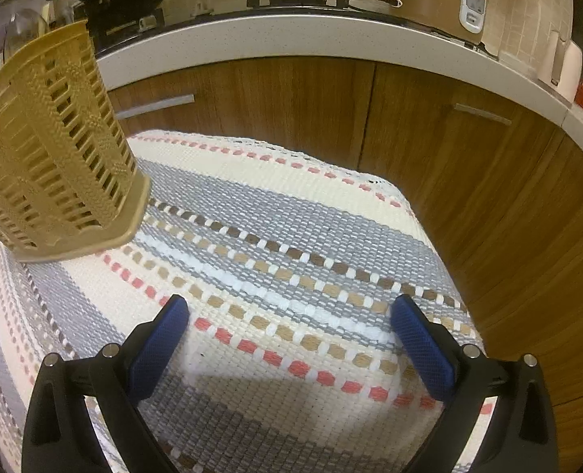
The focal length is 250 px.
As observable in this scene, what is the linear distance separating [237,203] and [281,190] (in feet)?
0.099

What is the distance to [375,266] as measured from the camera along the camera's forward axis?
127 mm

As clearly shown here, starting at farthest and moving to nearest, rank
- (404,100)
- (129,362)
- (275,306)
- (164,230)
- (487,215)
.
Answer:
(487,215), (404,100), (164,230), (275,306), (129,362)

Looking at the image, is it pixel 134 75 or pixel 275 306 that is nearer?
pixel 275 306

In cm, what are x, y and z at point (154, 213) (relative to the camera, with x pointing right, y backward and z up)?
(-9.7, -15.8, 1.6)

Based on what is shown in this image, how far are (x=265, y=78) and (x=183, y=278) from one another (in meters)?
0.251

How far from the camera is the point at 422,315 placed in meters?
0.088

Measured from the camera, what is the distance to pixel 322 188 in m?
0.161

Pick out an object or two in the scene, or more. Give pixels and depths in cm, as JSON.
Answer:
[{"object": "countertop", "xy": [332, 37], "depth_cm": 20.4}]

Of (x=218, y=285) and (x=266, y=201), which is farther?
(x=266, y=201)

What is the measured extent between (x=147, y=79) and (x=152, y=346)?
0.315 metres

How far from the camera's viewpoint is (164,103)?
0.852ft

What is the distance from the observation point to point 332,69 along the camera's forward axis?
0.814ft

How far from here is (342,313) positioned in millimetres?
114

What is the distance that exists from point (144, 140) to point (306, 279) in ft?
0.753

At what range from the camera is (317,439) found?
8.0 centimetres

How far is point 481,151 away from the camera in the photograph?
33.4cm

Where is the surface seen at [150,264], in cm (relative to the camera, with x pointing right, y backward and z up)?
(-8.6, -13.4, -1.7)
